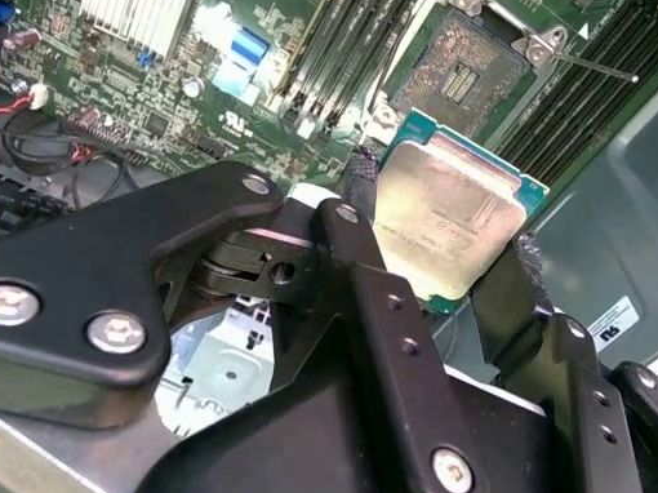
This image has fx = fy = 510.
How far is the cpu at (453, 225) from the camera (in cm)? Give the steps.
True size: about 4.2 cm
Opposite edges: (377, 177), (499, 255)
Apparent size = sqrt((499 - 377)^2 + (255 - 177)^2) = 145 px
Distance from the camera = focal length * true size / apparent size = 510 * 4.2 / 145 = 14.8 cm
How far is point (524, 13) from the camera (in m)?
0.25
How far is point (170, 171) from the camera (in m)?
0.31
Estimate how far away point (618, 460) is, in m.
0.08
